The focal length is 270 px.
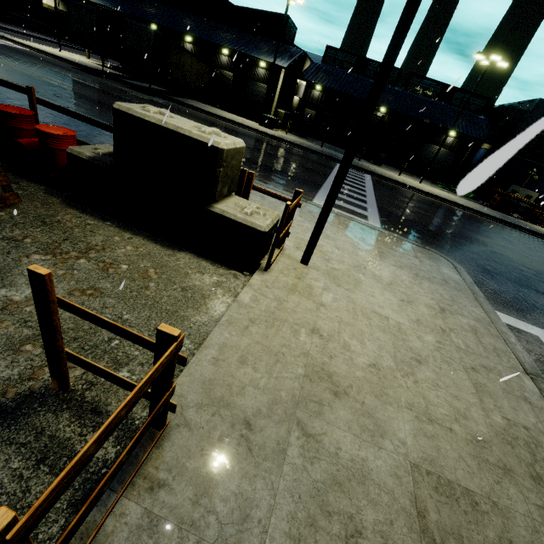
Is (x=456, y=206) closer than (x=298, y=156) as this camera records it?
No

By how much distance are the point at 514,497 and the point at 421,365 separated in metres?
1.58

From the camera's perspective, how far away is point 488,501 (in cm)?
267

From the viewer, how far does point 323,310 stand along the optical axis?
14.7 ft

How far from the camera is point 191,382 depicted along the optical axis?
9.14 feet

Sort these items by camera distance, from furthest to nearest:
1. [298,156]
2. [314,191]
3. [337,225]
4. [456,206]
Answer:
[456,206]
[298,156]
[314,191]
[337,225]

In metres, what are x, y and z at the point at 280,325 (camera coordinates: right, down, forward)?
(0.13, 0.76, 3.90)

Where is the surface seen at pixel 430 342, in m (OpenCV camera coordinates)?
(2.69, 1.20, 4.62)

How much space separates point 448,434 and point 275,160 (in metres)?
15.2

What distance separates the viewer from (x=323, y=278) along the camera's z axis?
5.38 metres

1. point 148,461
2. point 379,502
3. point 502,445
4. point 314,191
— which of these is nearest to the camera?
point 148,461

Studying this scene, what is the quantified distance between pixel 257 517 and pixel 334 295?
137 inches

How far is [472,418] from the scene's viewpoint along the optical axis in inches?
138

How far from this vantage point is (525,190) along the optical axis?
30.3 meters

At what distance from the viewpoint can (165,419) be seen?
2.27m

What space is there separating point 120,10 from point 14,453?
42.6 meters

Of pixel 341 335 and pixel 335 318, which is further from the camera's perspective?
pixel 335 318

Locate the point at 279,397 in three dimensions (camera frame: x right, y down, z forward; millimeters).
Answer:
(78, 1356, 2941)

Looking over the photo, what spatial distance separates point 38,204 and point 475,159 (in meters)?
45.0

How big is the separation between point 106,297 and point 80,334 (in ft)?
2.17

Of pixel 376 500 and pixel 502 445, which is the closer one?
pixel 376 500

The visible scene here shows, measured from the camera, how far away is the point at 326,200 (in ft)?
16.1

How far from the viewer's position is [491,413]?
3670 mm
